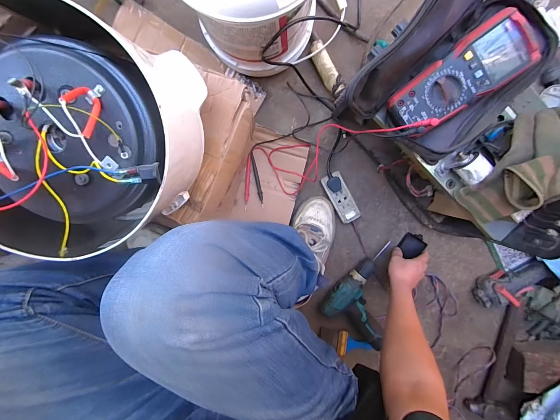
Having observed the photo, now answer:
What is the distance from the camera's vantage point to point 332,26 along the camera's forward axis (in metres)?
0.64

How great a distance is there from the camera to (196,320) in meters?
0.19

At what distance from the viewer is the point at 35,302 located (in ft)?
0.94

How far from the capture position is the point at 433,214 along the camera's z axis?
2.225 ft

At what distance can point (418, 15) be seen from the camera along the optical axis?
1.052 feet

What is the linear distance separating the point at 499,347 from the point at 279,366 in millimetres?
833

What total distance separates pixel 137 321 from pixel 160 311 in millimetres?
18

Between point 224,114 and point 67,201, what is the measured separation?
0.28m

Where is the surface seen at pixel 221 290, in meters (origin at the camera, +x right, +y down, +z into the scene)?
(-0.046, 0.062, 0.203)

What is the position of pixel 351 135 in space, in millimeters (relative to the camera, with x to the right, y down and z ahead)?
(175, -183, 643)

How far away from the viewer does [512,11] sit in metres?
0.34

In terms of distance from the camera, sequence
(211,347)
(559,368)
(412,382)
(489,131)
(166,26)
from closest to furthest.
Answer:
(211,347)
(412,382)
(489,131)
(166,26)
(559,368)

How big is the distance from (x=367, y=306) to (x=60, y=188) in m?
0.71

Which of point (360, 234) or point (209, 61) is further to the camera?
point (360, 234)

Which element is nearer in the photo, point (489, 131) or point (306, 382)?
point (306, 382)

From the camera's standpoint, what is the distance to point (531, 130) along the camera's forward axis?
0.40 meters

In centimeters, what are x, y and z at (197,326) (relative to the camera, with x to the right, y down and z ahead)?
(-6.0, 8.5, 19.0)

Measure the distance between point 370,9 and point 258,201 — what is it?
53.3cm

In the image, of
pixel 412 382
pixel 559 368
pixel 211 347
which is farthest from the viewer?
pixel 559 368

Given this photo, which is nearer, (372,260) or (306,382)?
(306,382)

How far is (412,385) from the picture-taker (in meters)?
0.40

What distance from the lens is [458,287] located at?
2.418 feet

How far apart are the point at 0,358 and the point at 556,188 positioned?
720 millimetres
